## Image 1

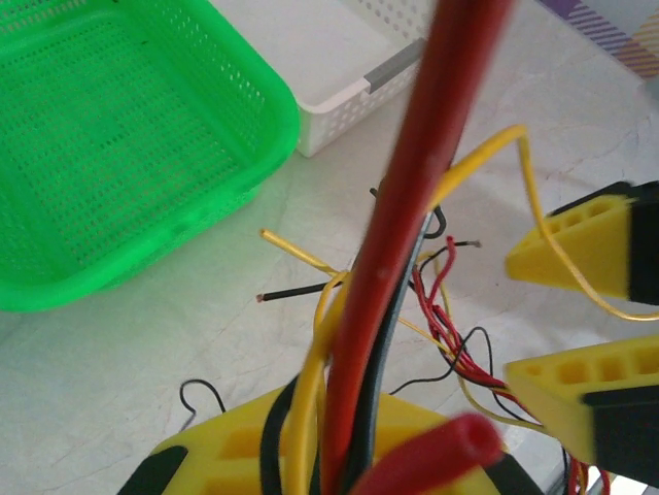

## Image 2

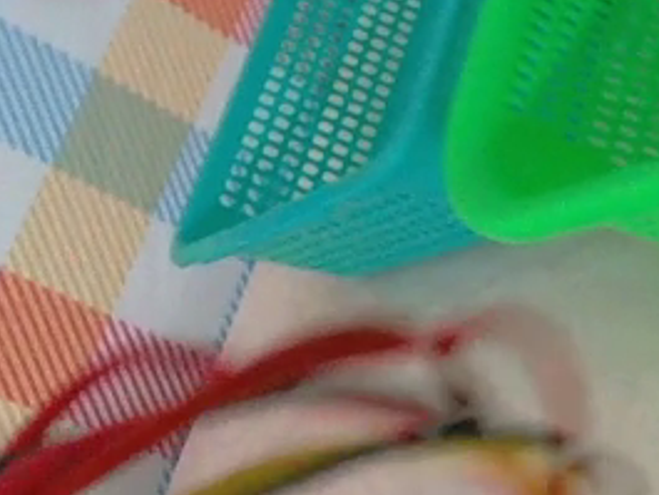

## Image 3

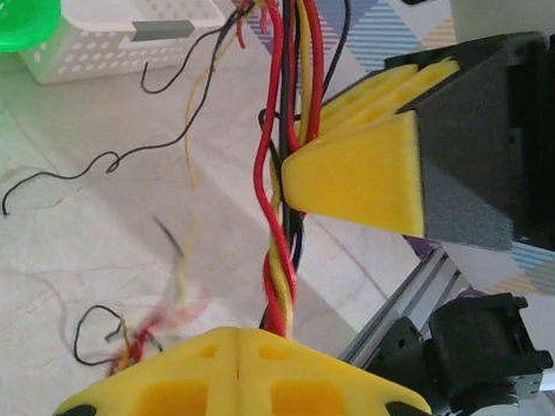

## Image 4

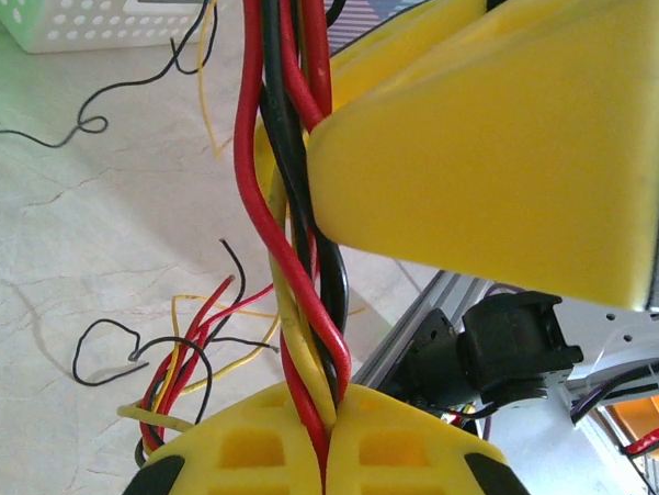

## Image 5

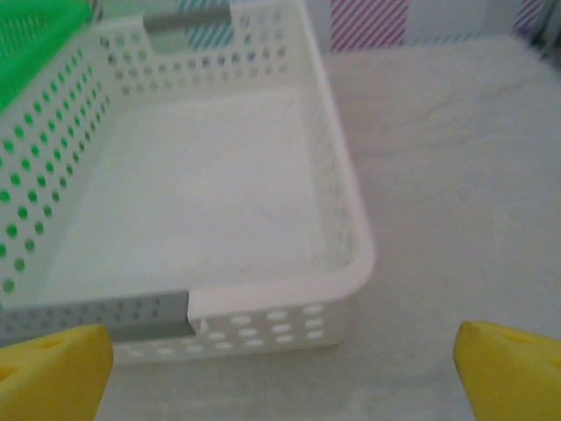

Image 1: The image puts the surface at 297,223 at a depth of 15.2 in.
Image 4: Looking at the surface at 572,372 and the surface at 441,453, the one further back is the surface at 572,372.
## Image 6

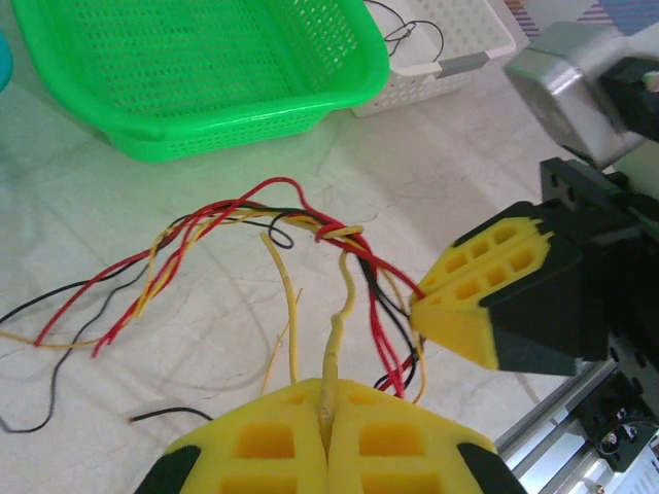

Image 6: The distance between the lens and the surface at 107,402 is 10.5 in.
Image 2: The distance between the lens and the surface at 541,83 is 14.7 in.
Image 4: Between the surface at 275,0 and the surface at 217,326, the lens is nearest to the surface at 275,0.
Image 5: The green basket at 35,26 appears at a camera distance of 13.9 in.
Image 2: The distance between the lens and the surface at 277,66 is 25.3 in.
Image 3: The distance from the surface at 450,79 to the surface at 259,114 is 19.1 in.
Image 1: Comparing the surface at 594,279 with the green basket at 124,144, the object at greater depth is the green basket at 124,144.
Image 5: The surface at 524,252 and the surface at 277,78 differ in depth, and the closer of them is the surface at 524,252.
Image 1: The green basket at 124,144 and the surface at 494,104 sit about 15.9 in from each other.
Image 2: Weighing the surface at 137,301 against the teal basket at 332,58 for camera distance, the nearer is the teal basket at 332,58.
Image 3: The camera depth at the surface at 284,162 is 5.3 in.
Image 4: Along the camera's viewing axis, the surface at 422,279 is 21.4 in out.
